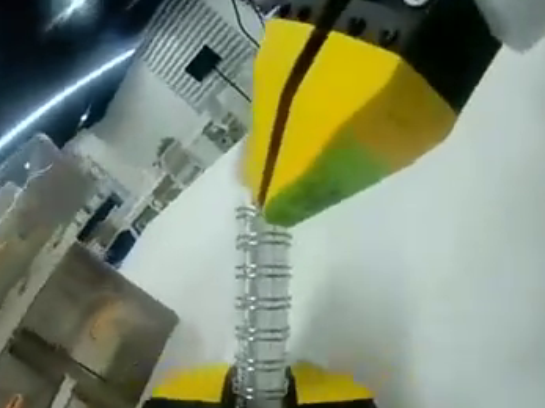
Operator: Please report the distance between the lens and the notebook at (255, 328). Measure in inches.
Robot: About 3.6 in.
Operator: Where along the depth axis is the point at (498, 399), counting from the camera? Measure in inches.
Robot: About 3.1 in.
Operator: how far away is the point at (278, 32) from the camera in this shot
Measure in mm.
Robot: About 76 mm.
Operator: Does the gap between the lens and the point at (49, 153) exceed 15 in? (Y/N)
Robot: N.
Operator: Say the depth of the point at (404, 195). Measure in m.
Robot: About 0.198 m.
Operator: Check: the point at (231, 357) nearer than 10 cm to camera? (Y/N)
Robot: N.
